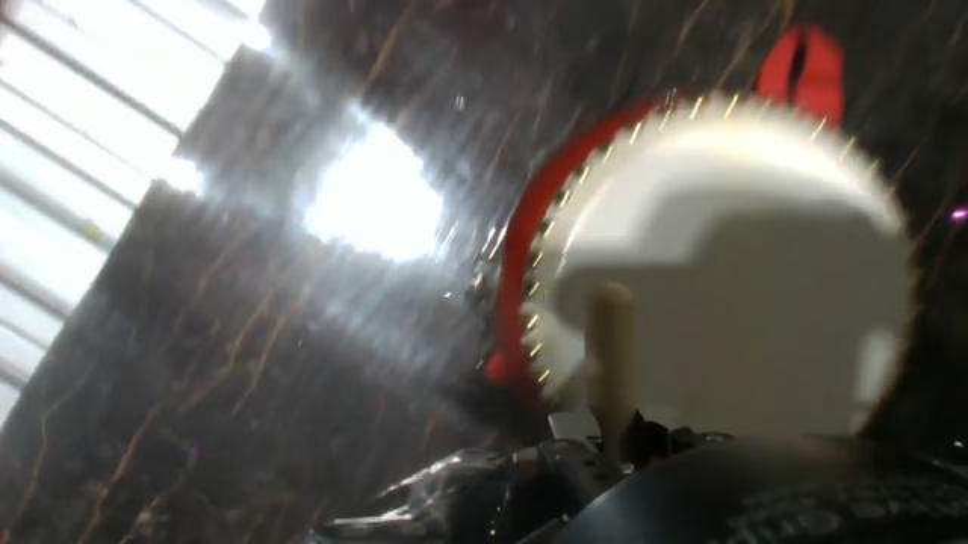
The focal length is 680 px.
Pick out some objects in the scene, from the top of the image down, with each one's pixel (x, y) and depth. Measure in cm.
red ribbon: [817, 92]; 37.7 cm
red ribbon: [508, 367]; 31.6 cm

